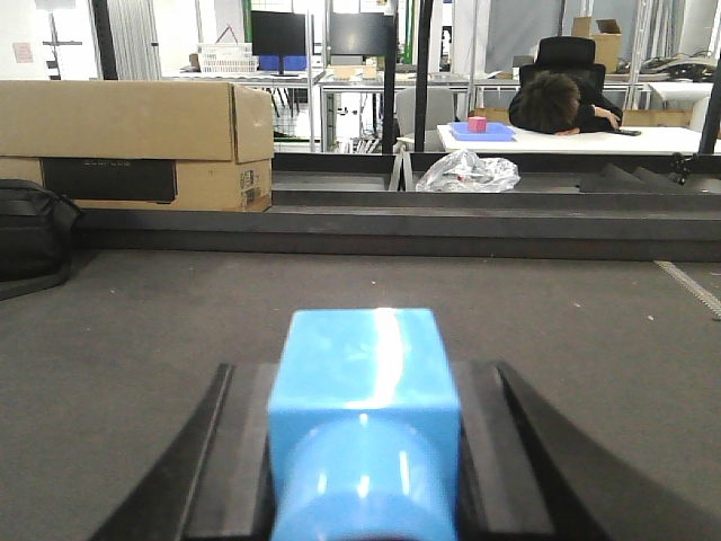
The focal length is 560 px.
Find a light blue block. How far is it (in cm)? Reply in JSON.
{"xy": [364, 406], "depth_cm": 8.3}
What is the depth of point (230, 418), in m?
0.090
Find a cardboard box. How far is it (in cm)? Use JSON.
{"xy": [211, 121], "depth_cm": 93.1}
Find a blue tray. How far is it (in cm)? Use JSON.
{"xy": [497, 132], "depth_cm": 218.1}
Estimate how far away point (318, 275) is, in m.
0.893
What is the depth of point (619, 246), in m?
0.928
